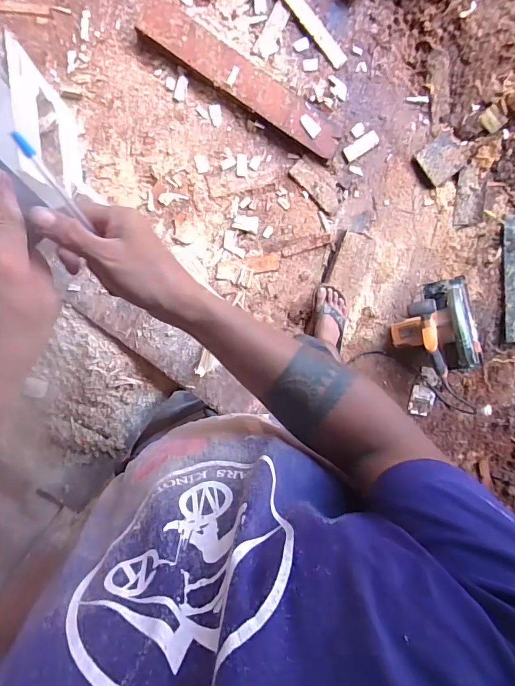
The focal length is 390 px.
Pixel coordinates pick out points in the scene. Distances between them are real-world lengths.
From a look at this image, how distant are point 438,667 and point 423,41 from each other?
1610mm

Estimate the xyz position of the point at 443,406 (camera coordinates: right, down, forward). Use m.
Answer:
(0.632, 0.214, 1.334)

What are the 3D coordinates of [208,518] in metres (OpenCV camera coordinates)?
(-0.037, 0.134, 0.300)

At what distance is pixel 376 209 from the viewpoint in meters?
1.32

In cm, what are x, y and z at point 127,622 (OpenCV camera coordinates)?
(-7.1, 15.3, 21.4)

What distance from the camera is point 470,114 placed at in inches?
50.51

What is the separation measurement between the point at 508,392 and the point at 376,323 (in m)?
0.49

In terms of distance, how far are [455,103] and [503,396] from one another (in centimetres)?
98.2

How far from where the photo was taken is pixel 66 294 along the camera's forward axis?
0.48 metres

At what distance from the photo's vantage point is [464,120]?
51.00 inches

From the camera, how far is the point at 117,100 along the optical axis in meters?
1.21

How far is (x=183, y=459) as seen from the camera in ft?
1.23

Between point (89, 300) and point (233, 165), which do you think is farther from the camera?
point (233, 165)

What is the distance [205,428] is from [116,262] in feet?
0.68

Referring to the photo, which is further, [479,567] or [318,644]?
[479,567]

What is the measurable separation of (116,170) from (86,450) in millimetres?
985

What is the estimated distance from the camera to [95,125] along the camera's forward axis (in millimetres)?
1198

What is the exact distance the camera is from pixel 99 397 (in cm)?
52.8

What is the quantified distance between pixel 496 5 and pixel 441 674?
65.89 inches

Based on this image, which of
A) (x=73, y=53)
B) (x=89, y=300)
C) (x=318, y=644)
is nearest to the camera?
(x=318, y=644)

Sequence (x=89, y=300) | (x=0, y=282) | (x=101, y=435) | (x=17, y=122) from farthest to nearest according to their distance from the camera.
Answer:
(x=101, y=435), (x=89, y=300), (x=17, y=122), (x=0, y=282)

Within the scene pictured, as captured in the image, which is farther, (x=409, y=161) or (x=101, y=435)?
(x=409, y=161)

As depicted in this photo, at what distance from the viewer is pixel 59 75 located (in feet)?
3.86
